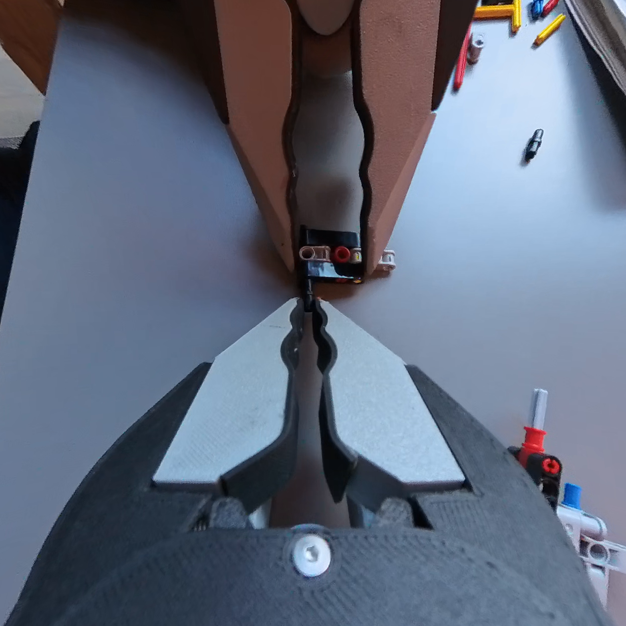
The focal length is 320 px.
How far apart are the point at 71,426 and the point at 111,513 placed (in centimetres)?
11.6

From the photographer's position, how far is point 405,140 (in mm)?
121

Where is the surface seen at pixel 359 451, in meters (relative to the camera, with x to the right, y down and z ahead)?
(0.010, 0.030, 0.069)

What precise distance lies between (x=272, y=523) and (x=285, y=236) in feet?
0.399

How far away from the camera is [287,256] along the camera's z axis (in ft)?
0.490

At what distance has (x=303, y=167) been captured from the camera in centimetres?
18.4

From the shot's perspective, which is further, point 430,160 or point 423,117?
point 430,160

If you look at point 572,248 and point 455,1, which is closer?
point 455,1

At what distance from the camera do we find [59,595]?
0.149 feet

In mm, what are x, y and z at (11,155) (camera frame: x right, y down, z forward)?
(-302, -155, 330)

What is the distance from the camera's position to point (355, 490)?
0.227ft

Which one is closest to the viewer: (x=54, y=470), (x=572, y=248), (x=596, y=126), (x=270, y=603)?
(x=270, y=603)

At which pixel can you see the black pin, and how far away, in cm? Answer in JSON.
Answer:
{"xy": [307, 288], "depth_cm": 15.4}

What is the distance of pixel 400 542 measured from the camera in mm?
49

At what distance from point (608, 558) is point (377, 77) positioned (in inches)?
7.23

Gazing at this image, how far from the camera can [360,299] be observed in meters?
0.160

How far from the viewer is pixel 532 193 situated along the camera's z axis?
0.575 ft

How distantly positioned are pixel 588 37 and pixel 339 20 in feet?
0.558
